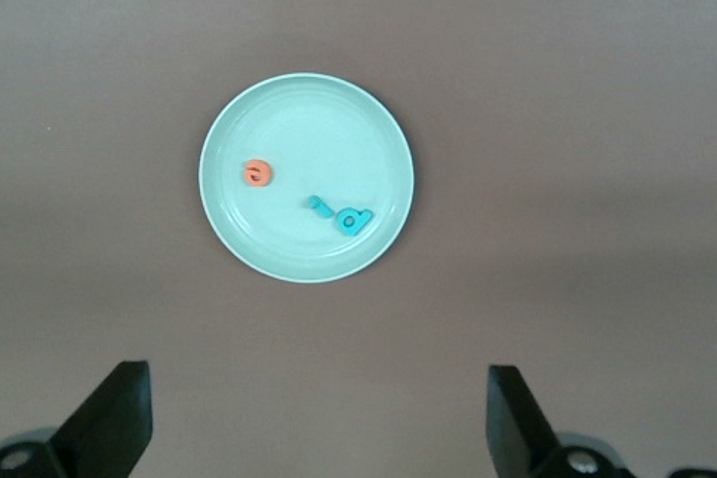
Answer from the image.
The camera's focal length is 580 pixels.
Query: How deep is the blue plate at (334, 148) relative to the fingertips, in the gripper's pointing direction?
Options: 39 cm | 23 cm
Result: 39 cm
Query: Looking at the wrist camera feed, what's the up/down separation between the blue plate at (334, 148) and the gripper's pointing line?
Options: up by 4 cm | down by 4 cm
Result: up by 4 cm
